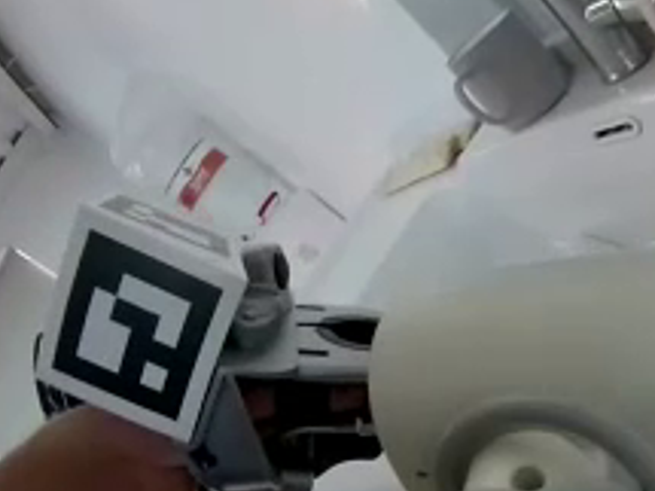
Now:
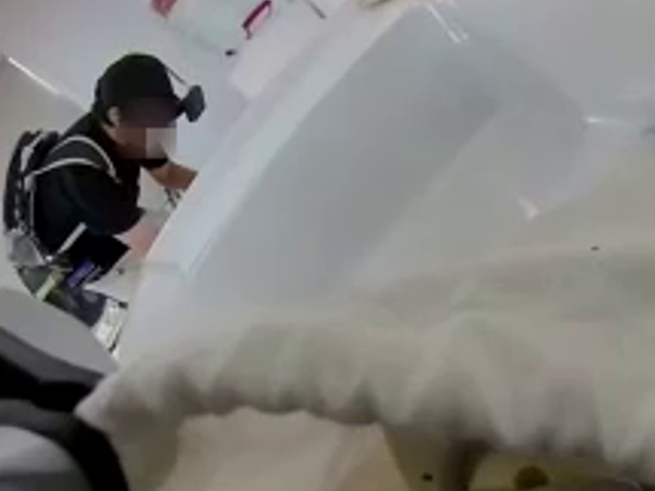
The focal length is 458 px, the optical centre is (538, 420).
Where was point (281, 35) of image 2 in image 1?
[291, 220]
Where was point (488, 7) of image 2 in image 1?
[488, 191]
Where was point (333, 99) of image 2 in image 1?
[394, 259]
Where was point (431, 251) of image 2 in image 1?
hidden
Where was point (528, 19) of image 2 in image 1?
[513, 195]
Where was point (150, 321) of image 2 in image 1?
hidden
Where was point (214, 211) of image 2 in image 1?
hidden
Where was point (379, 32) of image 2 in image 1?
[415, 212]
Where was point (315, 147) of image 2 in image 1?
[386, 291]
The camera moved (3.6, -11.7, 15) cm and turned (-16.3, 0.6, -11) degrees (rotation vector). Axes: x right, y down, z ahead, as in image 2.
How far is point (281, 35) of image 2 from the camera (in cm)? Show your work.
Same point in image 1: (291, 220)
Lens distortion: too large to triangulate
Depth ≈ 85.9 cm
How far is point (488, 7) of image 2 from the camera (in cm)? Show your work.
Same point in image 1: (488, 191)
Lens distortion: too large to triangulate
Depth ≈ 26.4 cm
